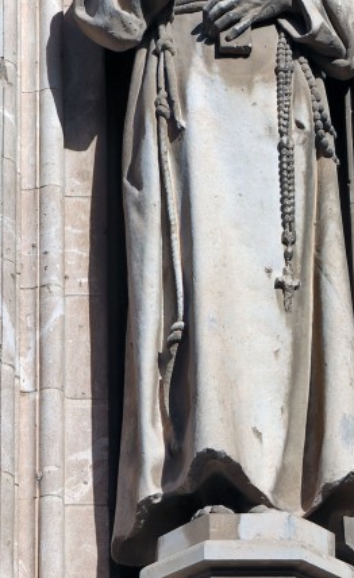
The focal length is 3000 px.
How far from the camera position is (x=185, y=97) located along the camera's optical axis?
12.7 meters

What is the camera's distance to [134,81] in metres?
13.0

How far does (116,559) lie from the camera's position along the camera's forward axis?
12.4m

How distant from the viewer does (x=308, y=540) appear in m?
11.9

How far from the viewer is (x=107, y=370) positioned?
1285 centimetres

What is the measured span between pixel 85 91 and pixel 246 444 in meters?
2.04

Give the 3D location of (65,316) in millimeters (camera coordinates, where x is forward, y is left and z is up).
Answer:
(12836, 477, -118)

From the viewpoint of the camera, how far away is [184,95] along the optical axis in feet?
41.8

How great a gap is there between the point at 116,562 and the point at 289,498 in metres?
0.82

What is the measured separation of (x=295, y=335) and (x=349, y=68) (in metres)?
1.35

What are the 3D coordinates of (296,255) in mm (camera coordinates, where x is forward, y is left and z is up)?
(12470, -498, 138)

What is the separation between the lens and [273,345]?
40.3ft

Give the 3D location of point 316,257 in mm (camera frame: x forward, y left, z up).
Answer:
(12594, -588, 133)

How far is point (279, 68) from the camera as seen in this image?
12819 mm

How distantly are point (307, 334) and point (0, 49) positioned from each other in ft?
6.28

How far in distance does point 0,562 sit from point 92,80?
2397 millimetres

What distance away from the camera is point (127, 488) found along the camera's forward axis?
483 inches

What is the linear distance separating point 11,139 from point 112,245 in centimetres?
65
